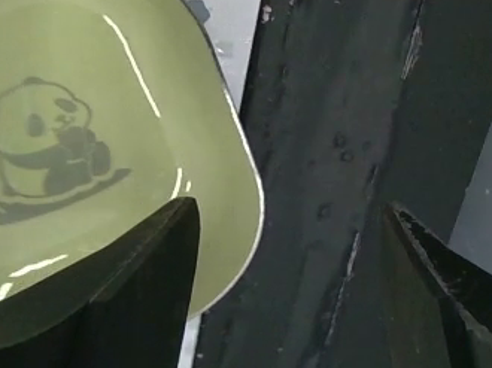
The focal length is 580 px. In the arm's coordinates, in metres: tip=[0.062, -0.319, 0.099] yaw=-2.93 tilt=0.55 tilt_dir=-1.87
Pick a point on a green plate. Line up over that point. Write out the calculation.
Green plate: pixel (30, 85)
Where the gripper would land: (250, 135)
Gap right in the picture: about -0.070 m
Gap up in the picture: about 0.013 m
Picture right, in the arm's axes = (cos(yaw), sin(yaw)) = (cos(-2.93), sin(-2.93)) = (-0.978, -0.210)
Picture up, in the arm's axes = (-sin(yaw), cos(yaw)) = (0.210, -0.978)
Move = gap right * picture right + gap up * picture up = -0.070 * (-0.978, -0.210) + 0.013 * (0.210, -0.978) = (0.071, 0.002) m
Goal = tip + move = (0.062, -0.319) + (0.071, 0.002) = (0.133, -0.317) m
Length of the move = sqrt(0.071^2 + 0.002^2) = 0.071 m
Already lined up (within 0.02 m)? 0.071 >= 0.02, so no
